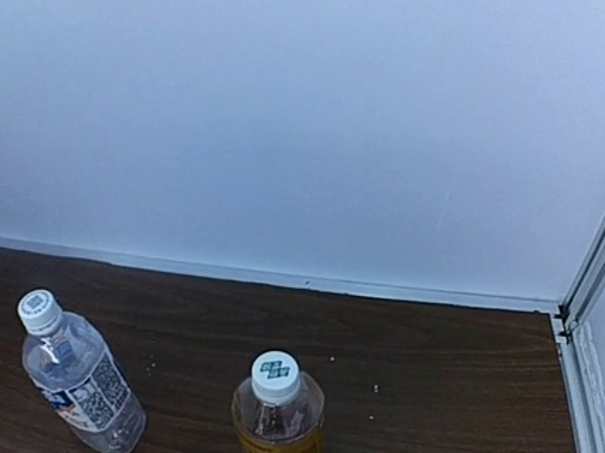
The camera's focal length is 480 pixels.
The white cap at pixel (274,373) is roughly 3.0cm across.
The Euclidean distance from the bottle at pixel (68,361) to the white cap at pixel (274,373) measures 16.7cm.
